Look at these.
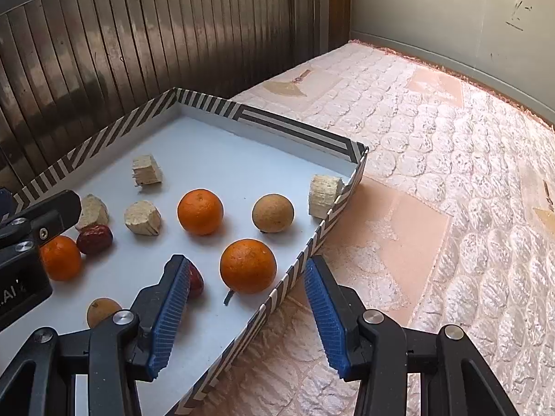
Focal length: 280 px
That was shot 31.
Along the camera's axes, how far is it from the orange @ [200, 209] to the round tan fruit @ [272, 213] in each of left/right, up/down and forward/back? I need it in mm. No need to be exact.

47 mm right, then 2 mm down, then 4 mm back

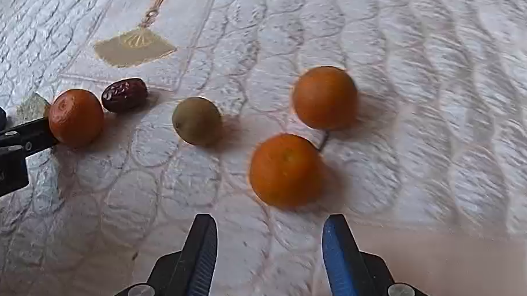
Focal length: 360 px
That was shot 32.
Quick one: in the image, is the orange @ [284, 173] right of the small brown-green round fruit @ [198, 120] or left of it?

Right

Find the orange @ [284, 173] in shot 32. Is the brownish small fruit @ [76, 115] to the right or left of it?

Left

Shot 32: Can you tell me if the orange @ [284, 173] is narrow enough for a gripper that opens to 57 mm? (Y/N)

Y

